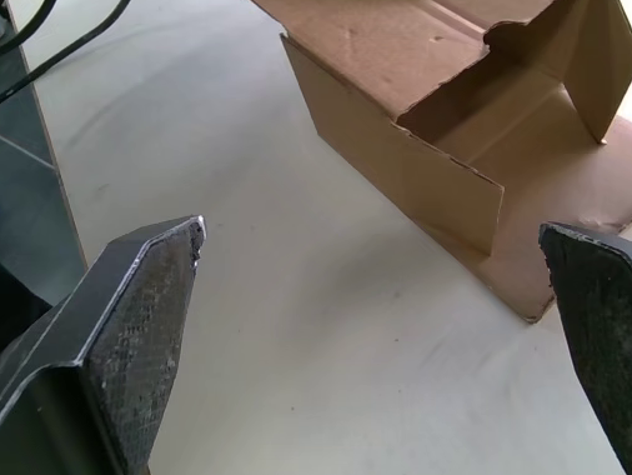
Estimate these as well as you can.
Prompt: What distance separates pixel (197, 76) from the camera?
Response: 293 millimetres

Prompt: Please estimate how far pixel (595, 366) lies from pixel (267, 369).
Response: 129 millimetres

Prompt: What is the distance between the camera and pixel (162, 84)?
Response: 299 millimetres

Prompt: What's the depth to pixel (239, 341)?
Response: 197 millimetres

